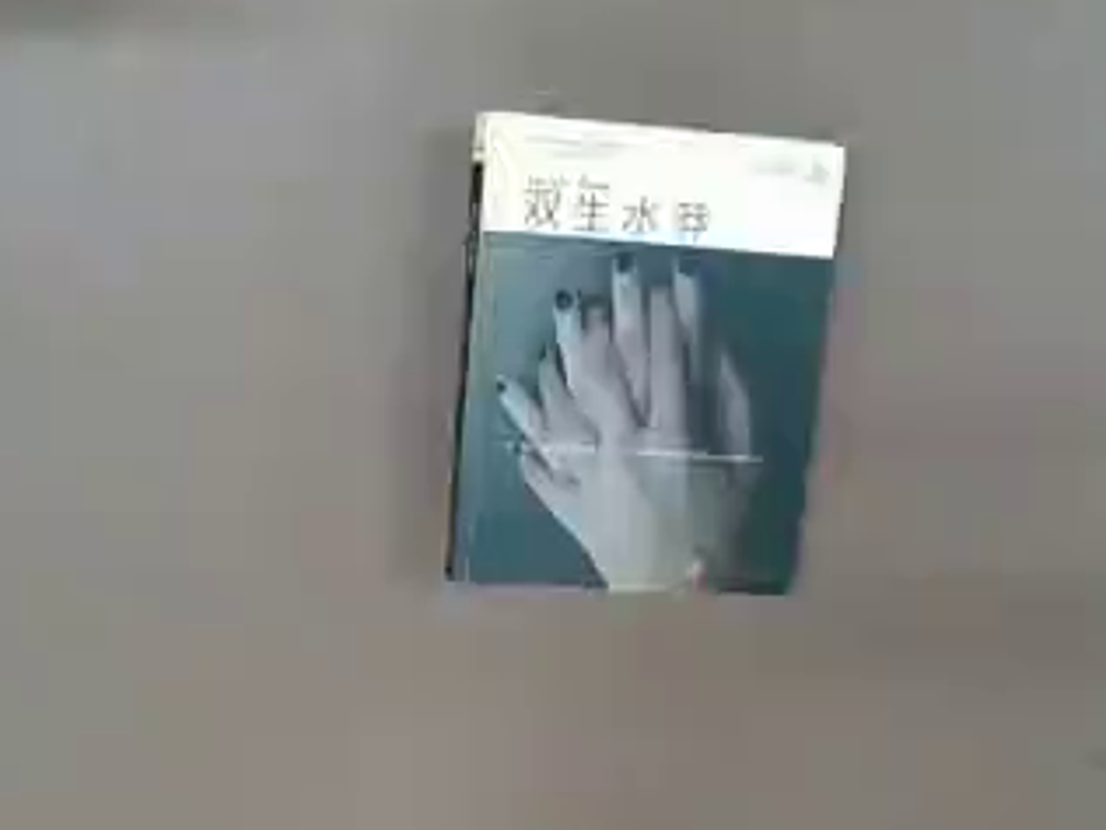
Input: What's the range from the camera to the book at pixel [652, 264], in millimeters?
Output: 607 millimeters
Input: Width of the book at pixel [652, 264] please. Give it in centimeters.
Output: 16.3 centimeters
